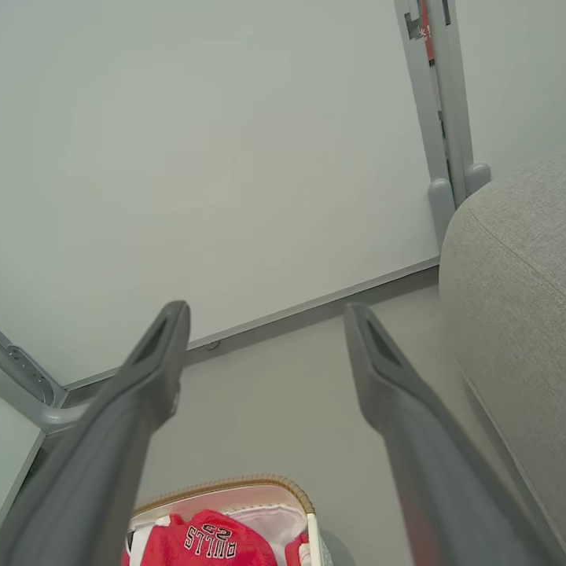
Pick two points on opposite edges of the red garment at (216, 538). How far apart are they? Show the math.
Physical size: about 13.9 cm
Edges: (148, 538), (262, 538)
Size in pixels = 262 - 148 = 114 px
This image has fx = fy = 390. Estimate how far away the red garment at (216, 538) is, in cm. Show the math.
Distance from the camera = focal length * physical size / size in pixels = 390 * 13.9 / 114 = 47.6 cm
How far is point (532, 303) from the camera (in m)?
0.309
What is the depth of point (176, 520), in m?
0.523
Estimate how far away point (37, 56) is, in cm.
58.7
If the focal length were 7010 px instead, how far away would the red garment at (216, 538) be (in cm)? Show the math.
Distance from the camera = focal length * physical size / size in pixels = 7010 * 13.9 / 114 = 854.7 cm
